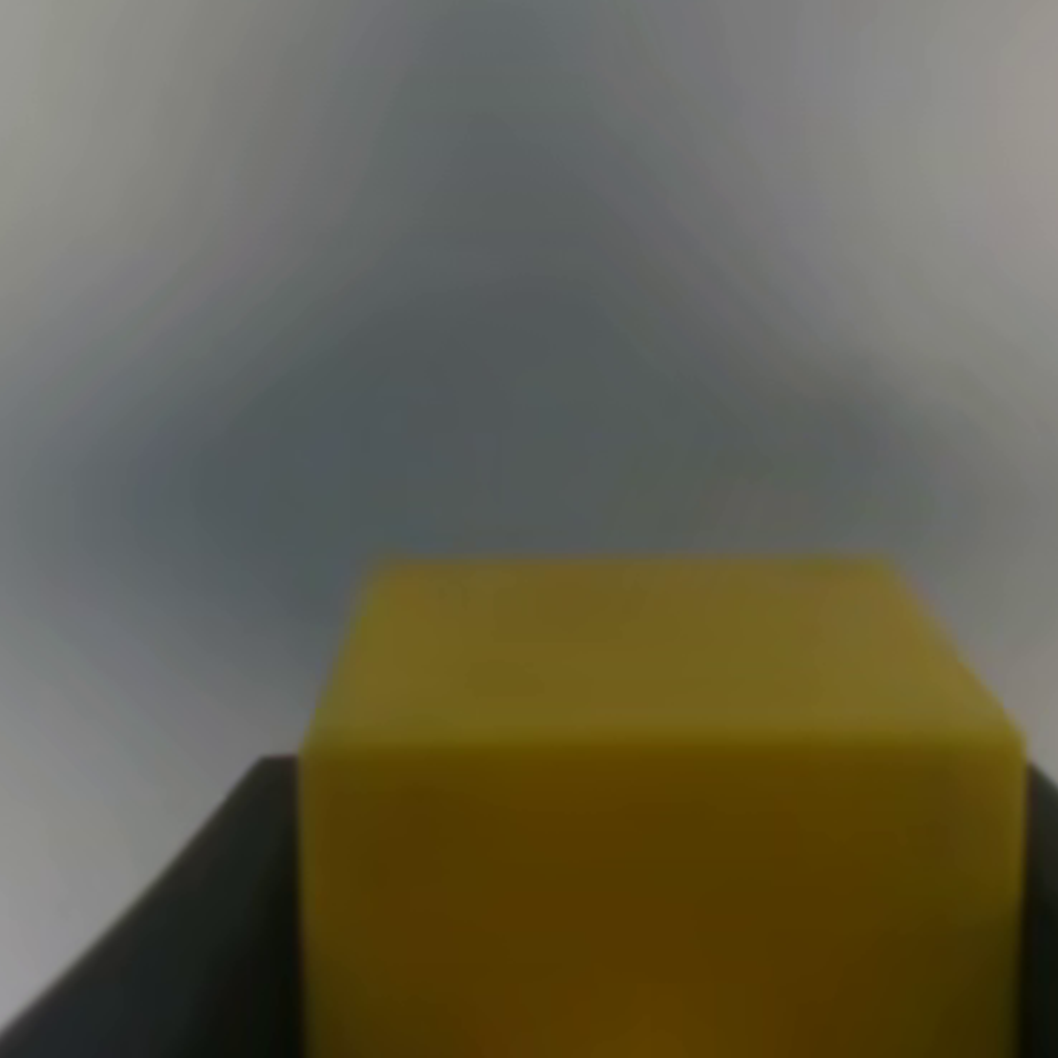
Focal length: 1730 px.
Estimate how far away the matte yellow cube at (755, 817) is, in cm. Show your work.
Physical size ≈ 4.3 cm
Endpoints: (302, 817), (1022, 817)
Apparent size = 1022 − 302 = 720 px
Distance from the camera = focal length × physical size / apparent size = 1730 × 4.3 / 720 = 10.3 cm
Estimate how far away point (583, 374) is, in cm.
19.8
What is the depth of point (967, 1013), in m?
0.10
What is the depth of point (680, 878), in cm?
10.1
